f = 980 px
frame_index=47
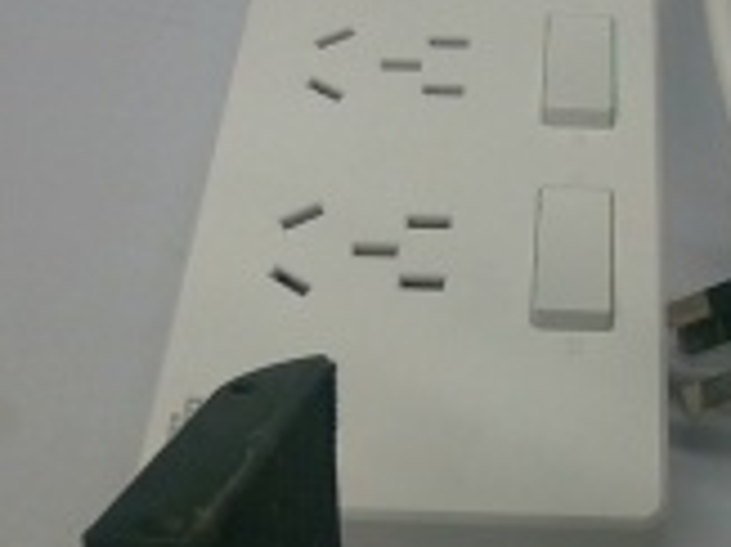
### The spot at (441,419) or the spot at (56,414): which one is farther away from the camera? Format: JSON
{"estimate": "spot at (56,414)"}

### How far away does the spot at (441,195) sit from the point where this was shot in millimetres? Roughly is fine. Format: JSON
{"estimate_mm": 182}

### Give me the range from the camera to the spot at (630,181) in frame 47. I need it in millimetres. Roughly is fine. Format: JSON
{"estimate_mm": 176}

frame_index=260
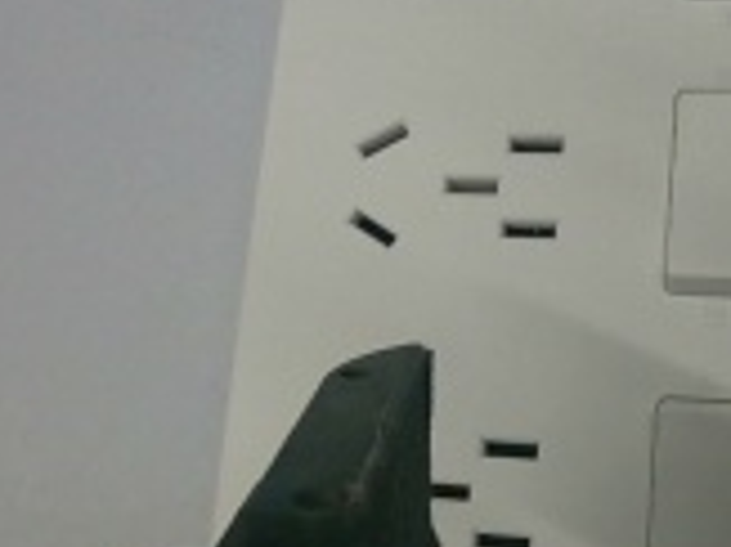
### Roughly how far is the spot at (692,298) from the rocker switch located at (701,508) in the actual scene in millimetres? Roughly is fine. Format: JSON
{"estimate_mm": 28}

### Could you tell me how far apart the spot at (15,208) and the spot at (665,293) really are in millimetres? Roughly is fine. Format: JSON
{"estimate_mm": 129}

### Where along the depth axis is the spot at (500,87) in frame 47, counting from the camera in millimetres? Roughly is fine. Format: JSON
{"estimate_mm": 194}

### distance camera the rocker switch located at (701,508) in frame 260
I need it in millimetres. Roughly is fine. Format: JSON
{"estimate_mm": 119}

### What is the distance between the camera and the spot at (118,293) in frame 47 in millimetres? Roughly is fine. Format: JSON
{"estimate_mm": 212}

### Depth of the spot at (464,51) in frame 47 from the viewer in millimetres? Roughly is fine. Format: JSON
{"estimate_mm": 200}

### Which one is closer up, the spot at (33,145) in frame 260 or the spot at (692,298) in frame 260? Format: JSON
{"estimate": "spot at (692,298) in frame 260"}

